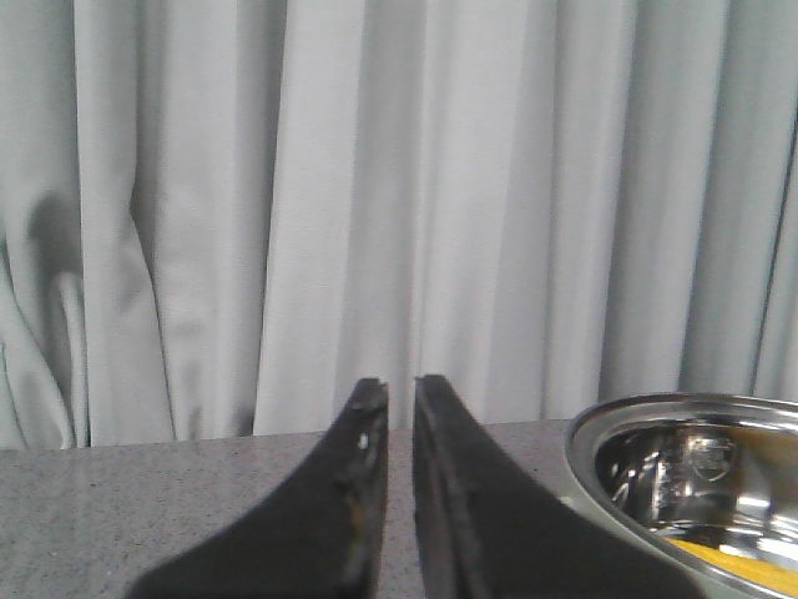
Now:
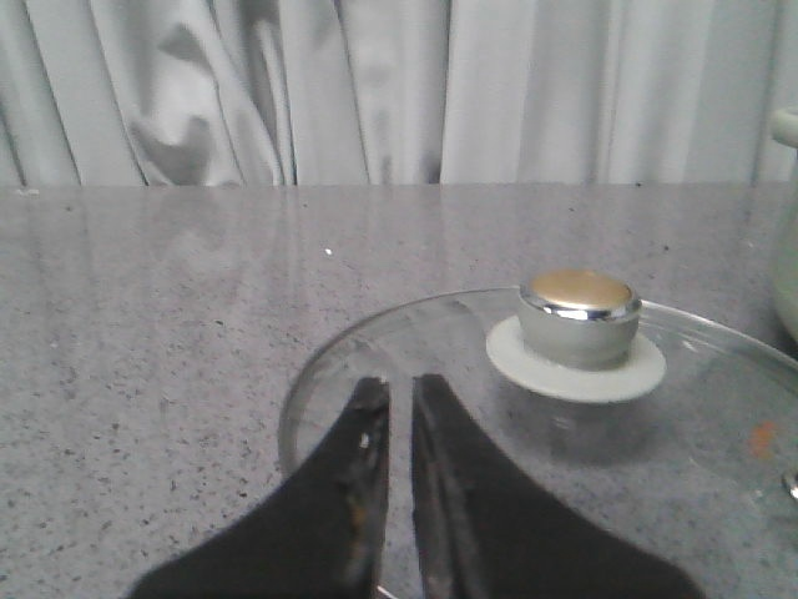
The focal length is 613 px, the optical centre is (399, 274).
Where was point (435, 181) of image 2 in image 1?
[248, 434]
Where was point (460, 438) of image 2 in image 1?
on the gripper
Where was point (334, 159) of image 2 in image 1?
[137, 417]
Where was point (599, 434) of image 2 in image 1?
out of view
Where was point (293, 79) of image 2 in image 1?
[93, 341]
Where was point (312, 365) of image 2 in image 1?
out of view
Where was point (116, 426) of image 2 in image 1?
out of view
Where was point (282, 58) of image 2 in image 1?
[83, 316]
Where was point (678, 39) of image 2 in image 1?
[468, 304]
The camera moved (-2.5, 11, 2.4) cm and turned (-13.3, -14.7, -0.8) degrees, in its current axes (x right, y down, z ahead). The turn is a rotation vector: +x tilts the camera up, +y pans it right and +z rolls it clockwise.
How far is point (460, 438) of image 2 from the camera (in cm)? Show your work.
In image 1: it moves with the camera, so can't triangulate
Depth by eye ≈ 8.6 cm
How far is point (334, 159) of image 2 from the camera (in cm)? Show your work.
In image 1: (137, 417)
Lens distortion: small
Corrected for the turn = (137, 417) rotated by (13.3, 14.7, 0.8) degrees = (312, 264)
Shift in y = 264 − 159 = 105 px
Pixels from centre = 264 − 274 = -10 px
Depth = (focal length × move down − pixels from centre × move ahead) / shift = (613 × 11 − (-10) × 2.4) / 105 = (6743 − (-24)) / 105 = 6767 / 105 = 64.4 cm
